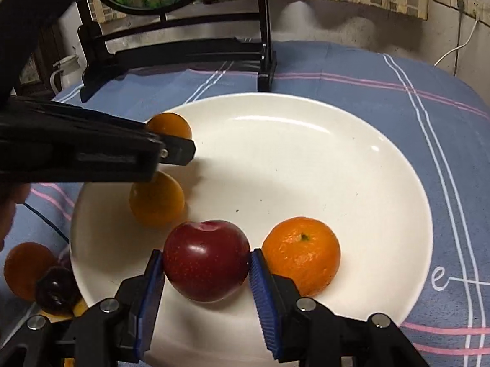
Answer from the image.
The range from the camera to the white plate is 7 inches.
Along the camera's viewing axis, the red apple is 4 inches out.
